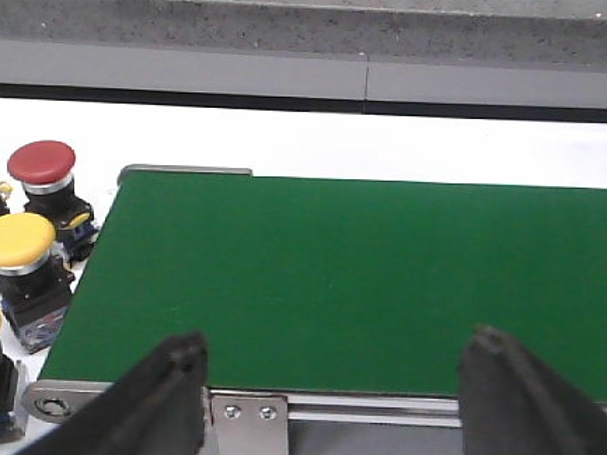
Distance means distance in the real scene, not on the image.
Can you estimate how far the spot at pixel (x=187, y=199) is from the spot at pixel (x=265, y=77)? about 212 mm
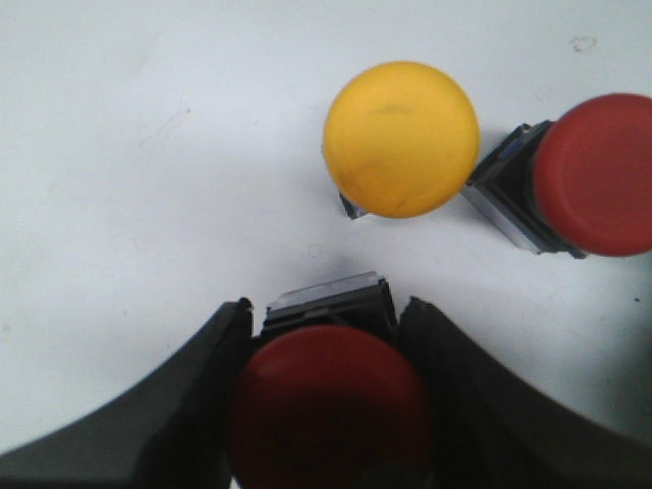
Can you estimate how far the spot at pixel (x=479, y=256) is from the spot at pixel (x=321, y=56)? about 98 mm
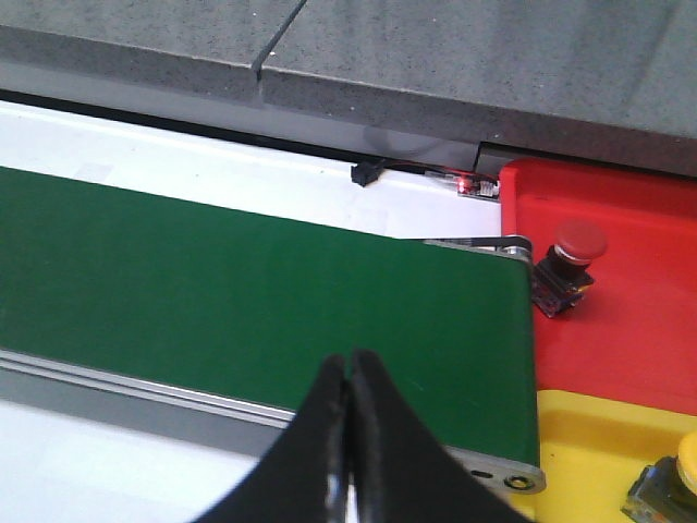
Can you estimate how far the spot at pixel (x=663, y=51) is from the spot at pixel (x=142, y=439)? about 622 mm
